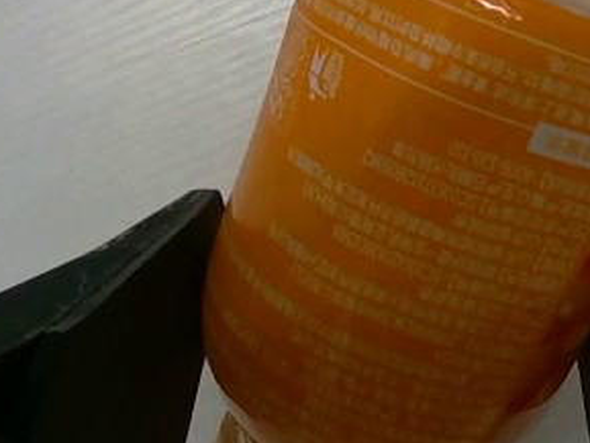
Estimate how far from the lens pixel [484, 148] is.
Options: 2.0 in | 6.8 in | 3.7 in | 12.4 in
3.7 in
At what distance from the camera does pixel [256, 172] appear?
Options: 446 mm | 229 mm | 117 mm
117 mm
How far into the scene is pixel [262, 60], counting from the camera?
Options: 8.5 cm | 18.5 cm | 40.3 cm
18.5 cm
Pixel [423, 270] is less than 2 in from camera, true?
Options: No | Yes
No
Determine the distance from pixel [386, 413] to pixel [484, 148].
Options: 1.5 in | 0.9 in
1.5 in
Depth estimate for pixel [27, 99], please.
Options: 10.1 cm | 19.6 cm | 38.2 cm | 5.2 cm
19.6 cm
